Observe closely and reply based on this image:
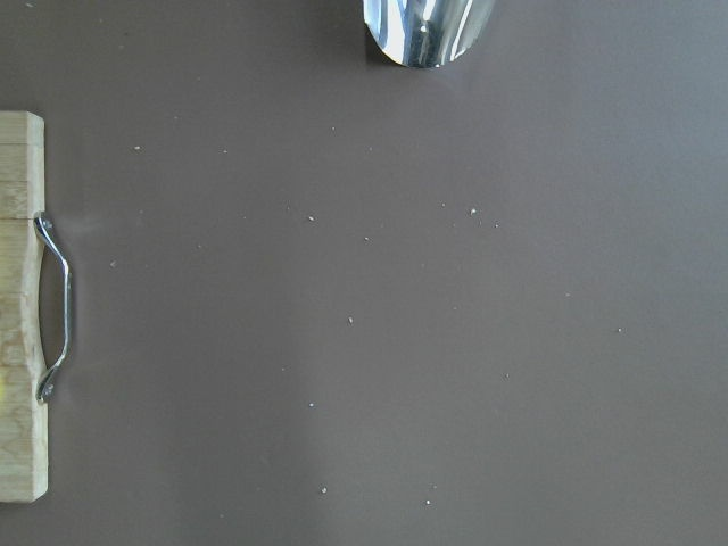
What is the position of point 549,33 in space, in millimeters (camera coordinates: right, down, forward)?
(117, -151, 334)

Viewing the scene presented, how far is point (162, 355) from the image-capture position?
0.336 meters

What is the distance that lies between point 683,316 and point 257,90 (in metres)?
0.309

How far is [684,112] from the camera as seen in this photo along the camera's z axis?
336 millimetres

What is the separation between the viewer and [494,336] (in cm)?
33.8

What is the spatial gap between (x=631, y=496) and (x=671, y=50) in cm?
28.9

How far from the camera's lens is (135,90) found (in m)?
0.332

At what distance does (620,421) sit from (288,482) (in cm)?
21.8

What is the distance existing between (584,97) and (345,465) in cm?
28.1

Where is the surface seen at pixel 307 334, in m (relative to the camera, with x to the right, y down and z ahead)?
(-0.037, 0.041, 0.336)

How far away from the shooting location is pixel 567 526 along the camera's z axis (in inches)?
13.43

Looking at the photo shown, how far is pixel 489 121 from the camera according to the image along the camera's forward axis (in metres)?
0.335

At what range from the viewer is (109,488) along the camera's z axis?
33.7 centimetres

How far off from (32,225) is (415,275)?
9.37 inches

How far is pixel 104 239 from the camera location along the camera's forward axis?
33.4 centimetres

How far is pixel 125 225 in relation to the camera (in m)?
0.334

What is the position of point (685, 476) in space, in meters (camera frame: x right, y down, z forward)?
(0.209, 0.134, 0.342)
